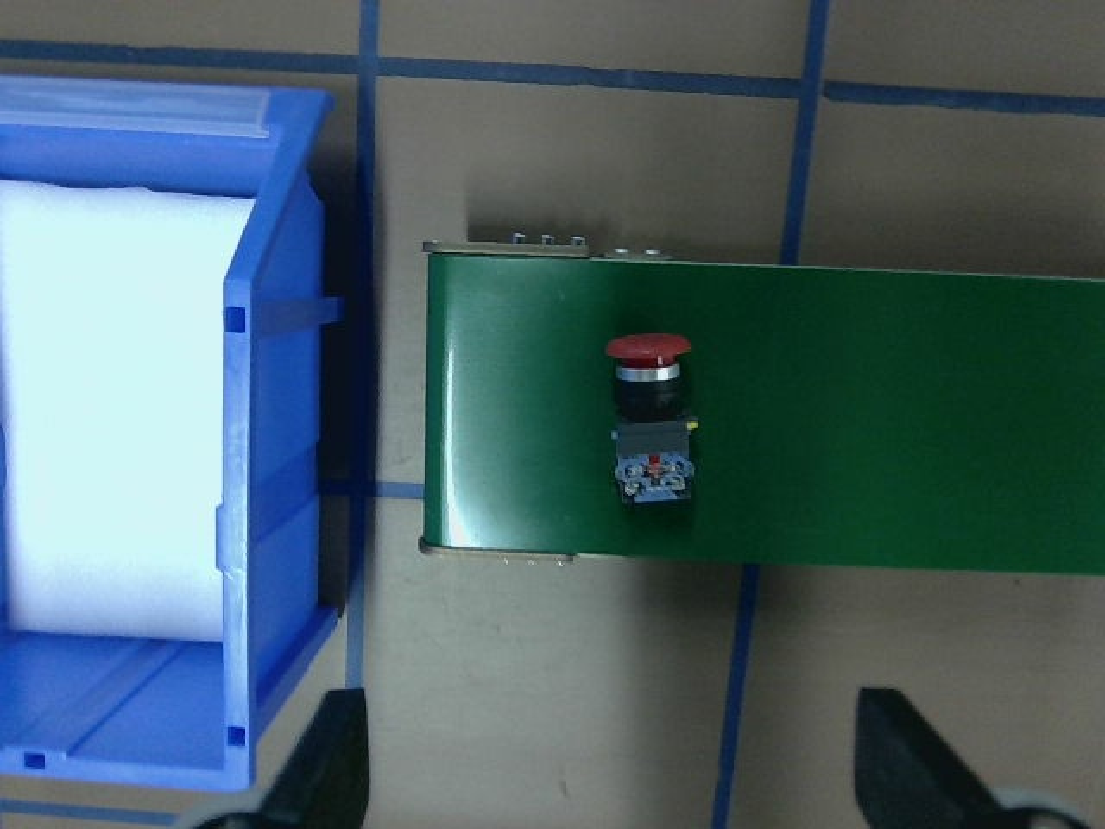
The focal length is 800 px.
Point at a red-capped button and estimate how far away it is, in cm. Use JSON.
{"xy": [639, 349], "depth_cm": 38.7}
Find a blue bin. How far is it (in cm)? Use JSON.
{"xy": [109, 708], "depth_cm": 40.2}
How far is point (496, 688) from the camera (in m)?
0.507
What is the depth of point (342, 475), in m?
0.484
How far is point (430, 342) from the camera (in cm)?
40.1
